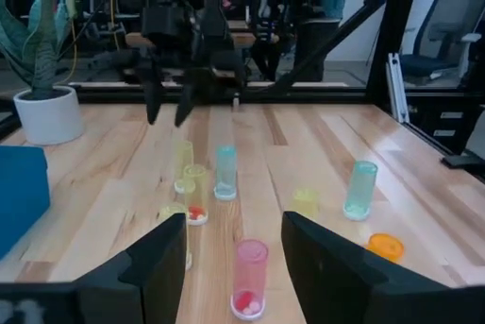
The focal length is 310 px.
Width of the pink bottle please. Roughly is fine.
Roughly 2cm.
